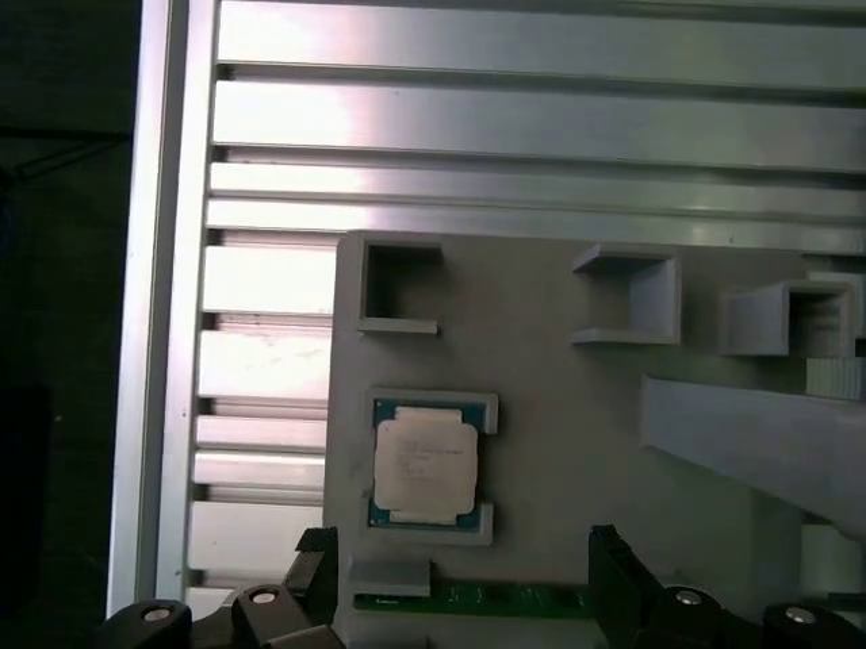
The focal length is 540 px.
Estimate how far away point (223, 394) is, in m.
0.25
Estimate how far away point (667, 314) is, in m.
0.21
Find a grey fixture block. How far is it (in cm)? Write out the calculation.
Pixel: (804, 318)
Opposite edges: (787, 355), (789, 281)
Size in pixels = √((789 − 787)² + (355 − 281)²) = 74 px
Actual size ≈ 2.9 cm
Depth = focal length × actual size ÷ size in pixels = 540 × 2.9 ÷ 74 = 21.2 cm
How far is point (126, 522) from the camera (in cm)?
24.6
